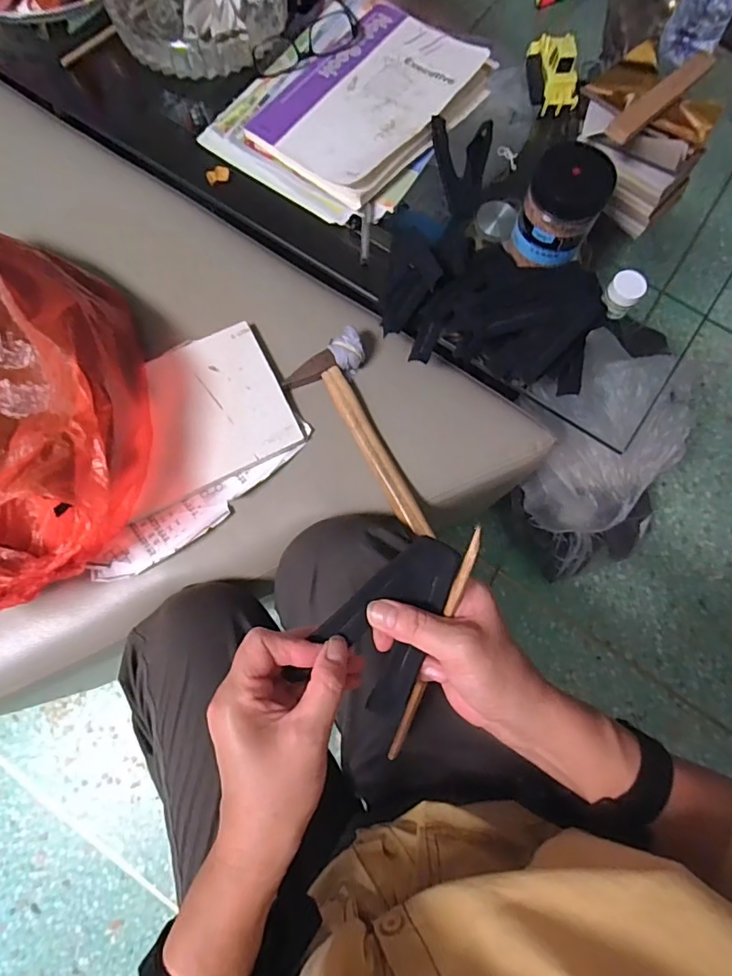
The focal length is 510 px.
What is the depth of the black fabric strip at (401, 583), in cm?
31.8
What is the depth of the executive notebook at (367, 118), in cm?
59.7
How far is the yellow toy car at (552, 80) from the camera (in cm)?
61.8
